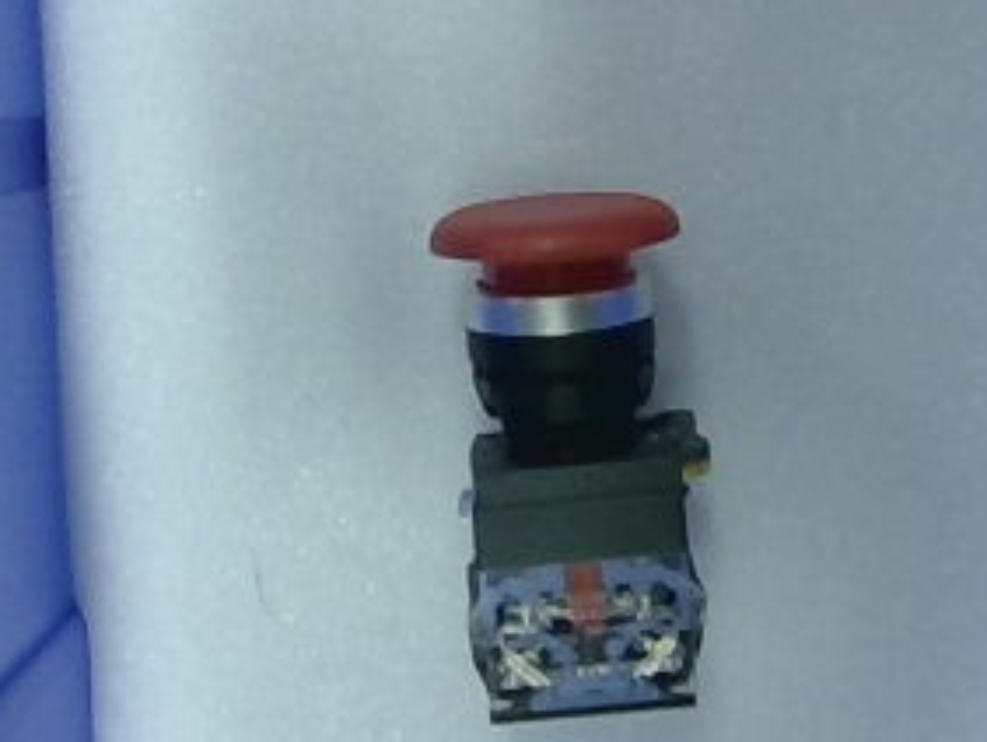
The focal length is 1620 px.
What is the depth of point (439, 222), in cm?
25.6
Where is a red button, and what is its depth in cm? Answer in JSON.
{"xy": [544, 243], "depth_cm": 23.9}
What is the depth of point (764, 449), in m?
0.27
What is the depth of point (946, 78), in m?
0.26
